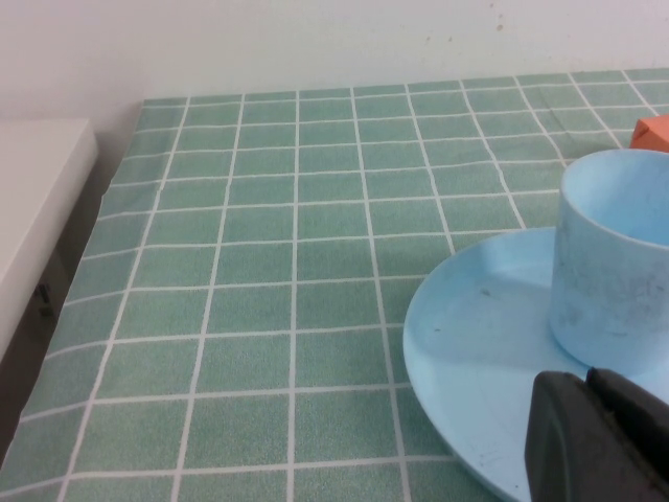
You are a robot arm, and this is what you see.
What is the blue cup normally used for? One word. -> Drinking
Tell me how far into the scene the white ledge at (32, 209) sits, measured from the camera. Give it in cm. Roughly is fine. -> 46 cm
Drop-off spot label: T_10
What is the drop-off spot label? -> T_10
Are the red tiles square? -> The tiles are green, not red.
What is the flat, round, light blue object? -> A plate
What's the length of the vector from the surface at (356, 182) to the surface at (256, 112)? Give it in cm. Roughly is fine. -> 15 cm
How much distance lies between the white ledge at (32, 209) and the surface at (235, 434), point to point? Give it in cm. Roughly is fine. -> 25 cm
